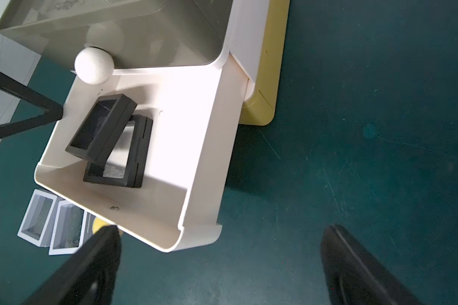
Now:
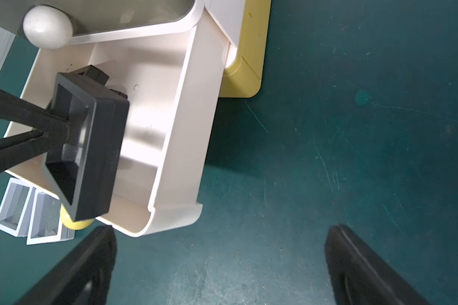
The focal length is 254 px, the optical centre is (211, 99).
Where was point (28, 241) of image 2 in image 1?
[50, 251]
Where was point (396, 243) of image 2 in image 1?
[401, 272]
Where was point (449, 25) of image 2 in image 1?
[451, 68]
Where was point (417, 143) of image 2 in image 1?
[421, 178]
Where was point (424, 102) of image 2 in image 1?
[428, 140]
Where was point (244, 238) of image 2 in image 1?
[256, 259]
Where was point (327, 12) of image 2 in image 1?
[337, 50]
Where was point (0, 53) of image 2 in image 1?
[28, 69]
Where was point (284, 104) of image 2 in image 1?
[296, 133]
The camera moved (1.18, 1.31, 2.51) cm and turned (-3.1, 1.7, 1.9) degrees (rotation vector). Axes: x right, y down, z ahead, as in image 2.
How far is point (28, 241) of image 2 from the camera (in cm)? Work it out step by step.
Same point in image 1: (50, 251)
Lens distortion: small, but non-square pixels can throw off triangulation
Depth ≈ 35.2 cm
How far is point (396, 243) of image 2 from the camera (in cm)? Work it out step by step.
Same point in image 1: (401, 272)
Lens distortion: small, but non-square pixels can throw off triangulation
Depth ≈ 19.8 cm
